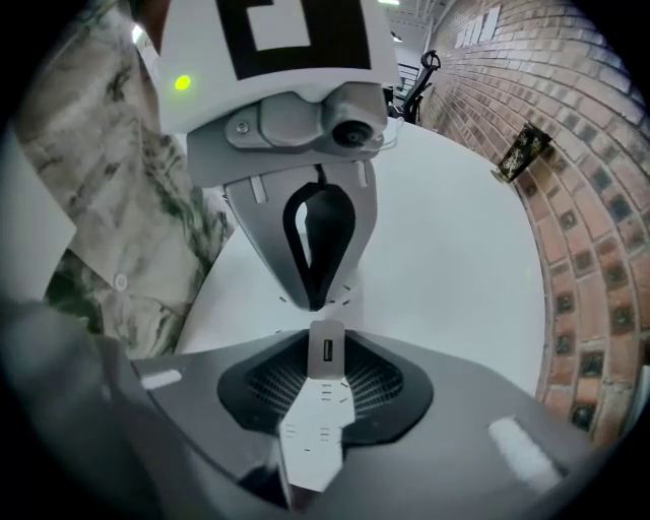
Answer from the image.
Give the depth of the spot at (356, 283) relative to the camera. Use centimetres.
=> 16.3
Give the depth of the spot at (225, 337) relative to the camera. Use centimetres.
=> 14.1
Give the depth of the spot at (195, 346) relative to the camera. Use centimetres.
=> 13.5
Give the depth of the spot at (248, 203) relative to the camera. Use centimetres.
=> 8.9
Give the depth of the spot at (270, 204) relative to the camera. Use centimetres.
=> 9.4
